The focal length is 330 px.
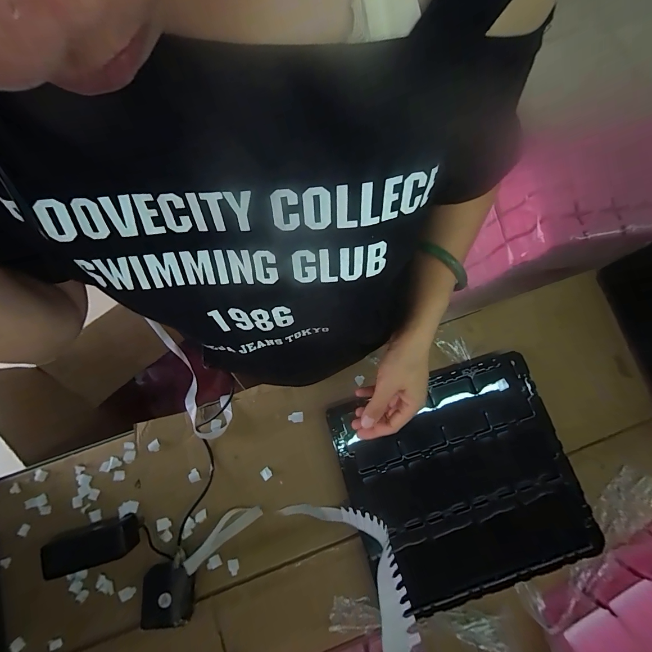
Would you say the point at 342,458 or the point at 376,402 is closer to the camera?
the point at 376,402

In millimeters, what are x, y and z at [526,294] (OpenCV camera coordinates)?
(438, -68, 720)

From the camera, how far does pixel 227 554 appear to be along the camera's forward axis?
0.567 m

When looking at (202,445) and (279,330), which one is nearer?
(279,330)

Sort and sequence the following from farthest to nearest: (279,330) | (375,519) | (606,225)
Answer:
(606,225)
(375,519)
(279,330)

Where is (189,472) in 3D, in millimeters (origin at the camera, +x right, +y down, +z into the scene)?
(-246, 265, 593)

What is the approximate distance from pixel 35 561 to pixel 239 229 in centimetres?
72.3

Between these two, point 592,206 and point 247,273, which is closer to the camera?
point 247,273

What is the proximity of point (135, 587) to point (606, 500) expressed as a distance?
0.822 meters

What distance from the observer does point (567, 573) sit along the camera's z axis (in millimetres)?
536

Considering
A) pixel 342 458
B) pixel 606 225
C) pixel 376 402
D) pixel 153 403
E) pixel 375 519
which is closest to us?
pixel 376 402

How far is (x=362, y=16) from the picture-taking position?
14.3 cm

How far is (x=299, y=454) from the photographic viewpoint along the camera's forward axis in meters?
0.608

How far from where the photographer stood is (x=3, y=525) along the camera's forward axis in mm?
558

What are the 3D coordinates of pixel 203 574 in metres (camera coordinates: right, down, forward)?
(-0.206, 0.417, 0.554)

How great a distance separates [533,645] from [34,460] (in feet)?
3.089

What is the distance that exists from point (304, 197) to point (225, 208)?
0.167 feet

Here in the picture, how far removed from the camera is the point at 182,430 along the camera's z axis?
1.988 feet

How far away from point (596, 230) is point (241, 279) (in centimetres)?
94.7

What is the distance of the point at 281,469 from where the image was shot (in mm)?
600

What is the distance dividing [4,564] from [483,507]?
79.5 centimetres

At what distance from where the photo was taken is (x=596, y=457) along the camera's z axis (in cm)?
60.7

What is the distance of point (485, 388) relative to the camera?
1.937 feet
